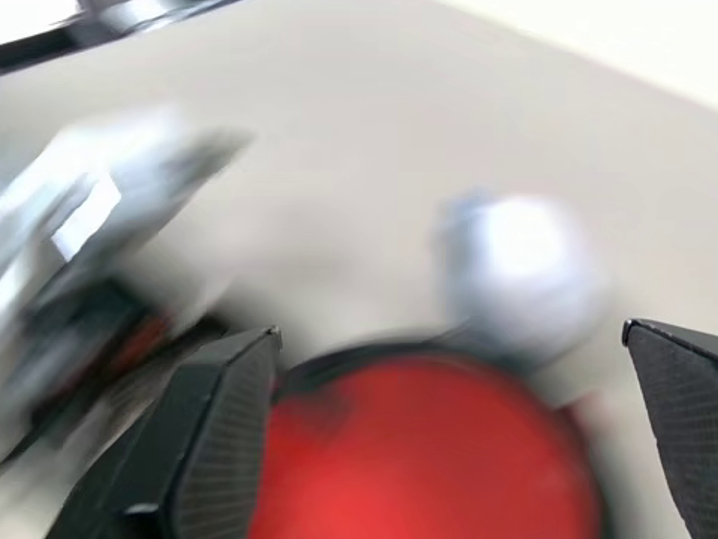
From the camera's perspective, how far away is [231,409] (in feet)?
0.26

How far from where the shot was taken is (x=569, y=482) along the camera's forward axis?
0.694 feet

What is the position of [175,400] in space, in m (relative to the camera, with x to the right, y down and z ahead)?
(-0.023, 0.016, 0.073)

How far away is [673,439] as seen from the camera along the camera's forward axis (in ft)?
0.28

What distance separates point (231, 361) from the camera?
8.1 centimetres

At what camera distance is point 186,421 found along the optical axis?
0.07m

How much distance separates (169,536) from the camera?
0.06 m

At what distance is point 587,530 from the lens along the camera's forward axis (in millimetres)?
198

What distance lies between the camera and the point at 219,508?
72mm

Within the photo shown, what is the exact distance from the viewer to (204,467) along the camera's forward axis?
0.07 meters
